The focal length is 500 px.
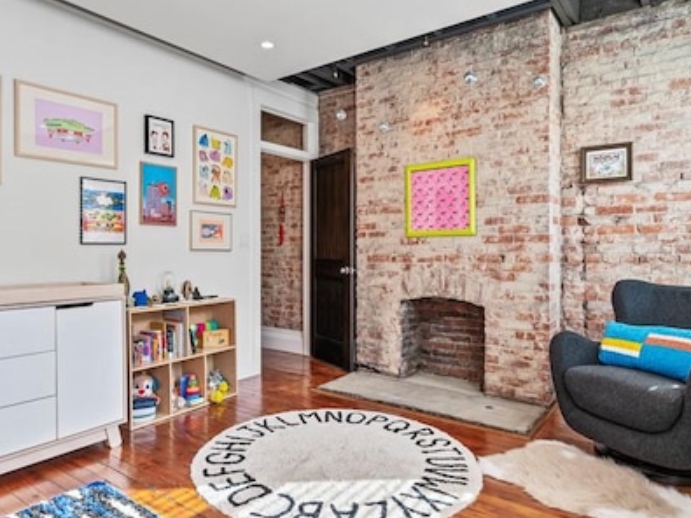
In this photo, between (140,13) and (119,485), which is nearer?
(119,485)

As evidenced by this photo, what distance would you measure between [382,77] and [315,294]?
7.71 ft

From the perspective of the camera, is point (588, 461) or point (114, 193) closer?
point (588, 461)

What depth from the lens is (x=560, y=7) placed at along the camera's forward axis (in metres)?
3.74

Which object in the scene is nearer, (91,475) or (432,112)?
(91,475)

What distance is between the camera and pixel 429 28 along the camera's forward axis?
3467 mm

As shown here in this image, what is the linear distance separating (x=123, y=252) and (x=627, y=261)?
368cm

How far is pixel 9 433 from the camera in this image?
2477mm

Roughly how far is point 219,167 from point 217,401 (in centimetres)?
196

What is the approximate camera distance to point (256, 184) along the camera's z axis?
4.69m

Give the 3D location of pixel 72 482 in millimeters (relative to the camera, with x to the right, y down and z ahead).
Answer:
(-1414, 1150, 2522)

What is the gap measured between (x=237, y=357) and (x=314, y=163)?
7.53 feet

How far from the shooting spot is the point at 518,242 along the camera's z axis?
3979 mm

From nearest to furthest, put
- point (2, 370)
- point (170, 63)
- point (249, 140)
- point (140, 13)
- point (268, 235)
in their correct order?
point (2, 370) < point (140, 13) < point (170, 63) < point (249, 140) < point (268, 235)

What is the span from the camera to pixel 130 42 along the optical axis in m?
3.56

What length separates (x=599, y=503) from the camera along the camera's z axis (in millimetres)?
2375

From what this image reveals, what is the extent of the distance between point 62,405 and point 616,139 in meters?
4.17

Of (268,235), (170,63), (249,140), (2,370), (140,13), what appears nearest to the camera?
(2,370)

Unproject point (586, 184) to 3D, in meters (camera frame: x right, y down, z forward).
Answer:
(1.88, -0.58, 3.99)

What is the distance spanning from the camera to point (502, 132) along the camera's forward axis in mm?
4051

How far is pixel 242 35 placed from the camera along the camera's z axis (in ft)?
11.5

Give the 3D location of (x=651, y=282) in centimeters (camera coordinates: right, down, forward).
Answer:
(212, 16, 358)

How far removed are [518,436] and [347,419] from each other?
1116 millimetres
